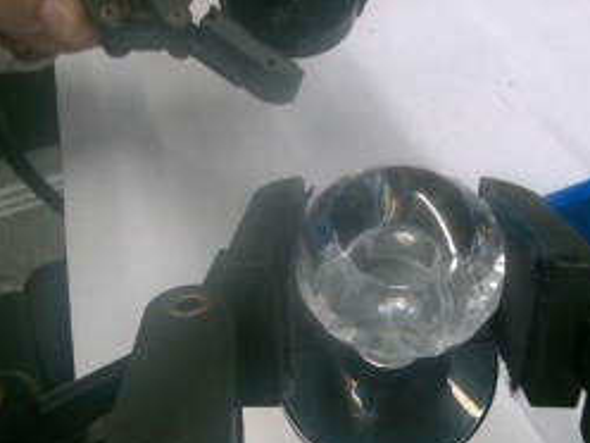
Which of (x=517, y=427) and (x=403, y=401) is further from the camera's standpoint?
(x=517, y=427)

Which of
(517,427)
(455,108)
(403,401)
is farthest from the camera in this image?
(455,108)

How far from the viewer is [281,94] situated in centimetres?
18.9

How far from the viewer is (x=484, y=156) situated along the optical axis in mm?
280

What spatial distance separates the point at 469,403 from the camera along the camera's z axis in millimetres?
92

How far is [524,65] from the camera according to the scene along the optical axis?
0.33 meters

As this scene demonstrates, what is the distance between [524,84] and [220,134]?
0.20m

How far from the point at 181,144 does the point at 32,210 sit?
3.706 feet

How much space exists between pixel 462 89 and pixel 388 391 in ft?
0.89

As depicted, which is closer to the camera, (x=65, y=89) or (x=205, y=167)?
(x=205, y=167)

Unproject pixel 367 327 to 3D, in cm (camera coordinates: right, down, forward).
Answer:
(1.1, 1.6, 7.9)

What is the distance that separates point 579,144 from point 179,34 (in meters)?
0.22

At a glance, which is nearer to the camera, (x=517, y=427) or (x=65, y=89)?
(x=517, y=427)

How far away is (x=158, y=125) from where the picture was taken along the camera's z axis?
0.33 metres

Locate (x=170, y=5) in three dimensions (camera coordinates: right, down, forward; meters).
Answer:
(-0.043, -0.075, 0.182)

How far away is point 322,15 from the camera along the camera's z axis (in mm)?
187

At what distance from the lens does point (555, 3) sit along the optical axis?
379mm

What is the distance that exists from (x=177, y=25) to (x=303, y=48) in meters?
0.04

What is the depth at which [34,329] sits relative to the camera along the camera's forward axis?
0.32 m

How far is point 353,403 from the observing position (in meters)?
0.09

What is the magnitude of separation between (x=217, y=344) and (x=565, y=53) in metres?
0.36

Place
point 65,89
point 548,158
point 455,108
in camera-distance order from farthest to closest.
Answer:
point 65,89
point 455,108
point 548,158

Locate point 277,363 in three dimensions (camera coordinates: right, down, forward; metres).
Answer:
(-0.002, 0.021, 0.078)
